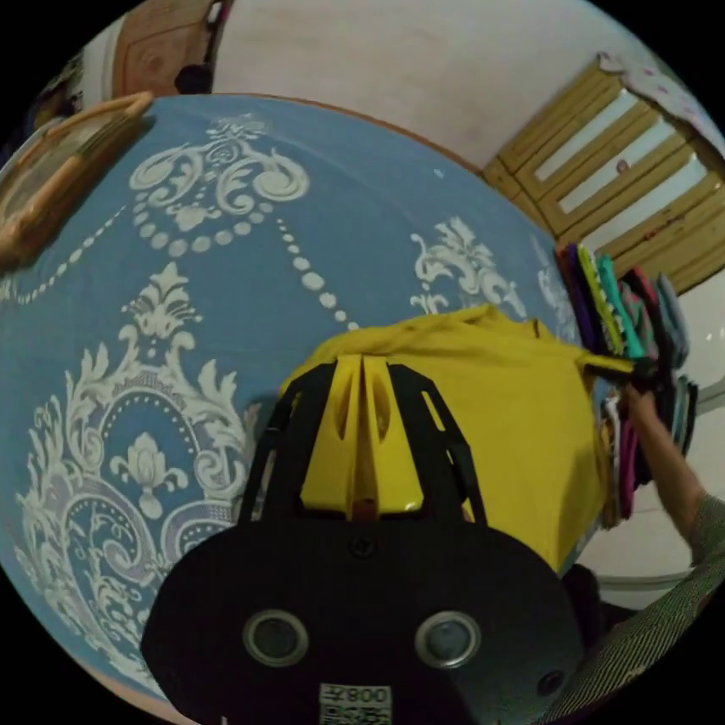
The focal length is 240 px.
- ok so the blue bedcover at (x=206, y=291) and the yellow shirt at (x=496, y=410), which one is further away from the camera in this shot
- the yellow shirt
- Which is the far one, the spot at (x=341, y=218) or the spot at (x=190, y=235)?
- the spot at (x=341, y=218)
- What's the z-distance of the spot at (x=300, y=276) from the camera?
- approximately 12.1 inches
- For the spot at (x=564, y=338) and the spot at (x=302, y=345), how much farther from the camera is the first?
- approximately 14.3 inches
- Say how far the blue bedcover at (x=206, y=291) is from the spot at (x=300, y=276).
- approximately 4.9 inches
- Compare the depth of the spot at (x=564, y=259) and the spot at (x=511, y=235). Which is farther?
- the spot at (x=564, y=259)
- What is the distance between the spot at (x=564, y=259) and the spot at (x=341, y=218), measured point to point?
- approximately 43.4 inches
